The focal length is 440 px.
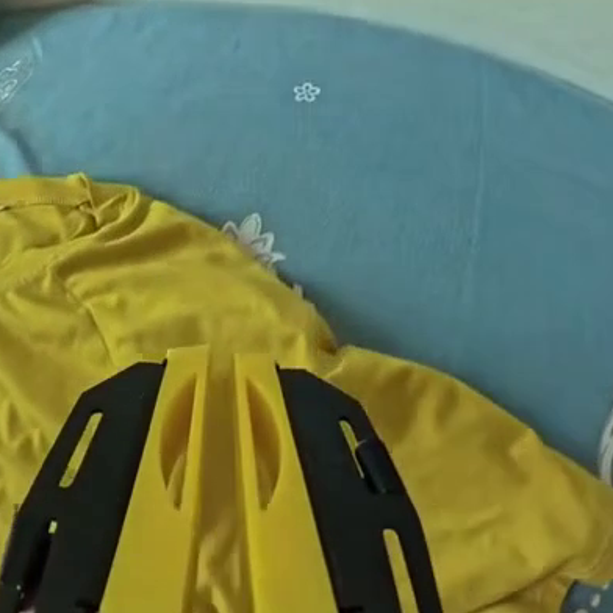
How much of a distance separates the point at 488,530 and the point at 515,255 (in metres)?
0.175

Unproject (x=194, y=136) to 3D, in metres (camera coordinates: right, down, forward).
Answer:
(-0.086, -0.140, 0.337)

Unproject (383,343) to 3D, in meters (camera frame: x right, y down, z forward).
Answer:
(0.047, 0.021, 0.262)

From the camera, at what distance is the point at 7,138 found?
0.360 meters

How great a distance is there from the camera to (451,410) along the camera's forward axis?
0.236m

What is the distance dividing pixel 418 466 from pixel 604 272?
0.198 metres

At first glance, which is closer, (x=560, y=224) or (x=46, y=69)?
(x=560, y=224)

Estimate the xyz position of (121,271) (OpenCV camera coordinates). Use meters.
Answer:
(-0.123, -0.026, 0.275)

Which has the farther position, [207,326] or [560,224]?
[560,224]

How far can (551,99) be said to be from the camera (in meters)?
0.352

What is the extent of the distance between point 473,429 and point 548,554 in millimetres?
80

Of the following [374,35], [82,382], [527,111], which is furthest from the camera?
[374,35]

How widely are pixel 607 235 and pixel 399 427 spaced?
0.736 ft

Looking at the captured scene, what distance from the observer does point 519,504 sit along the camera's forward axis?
21.4cm

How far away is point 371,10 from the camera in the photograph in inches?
15.89

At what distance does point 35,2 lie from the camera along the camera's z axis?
480 mm

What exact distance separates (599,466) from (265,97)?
36.3 centimetres

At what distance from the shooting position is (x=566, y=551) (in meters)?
0.187

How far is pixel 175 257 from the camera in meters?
0.279

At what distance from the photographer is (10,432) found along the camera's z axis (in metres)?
0.232

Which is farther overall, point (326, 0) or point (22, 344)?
point (326, 0)

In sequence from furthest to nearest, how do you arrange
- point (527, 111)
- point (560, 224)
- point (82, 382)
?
point (527, 111) > point (560, 224) > point (82, 382)
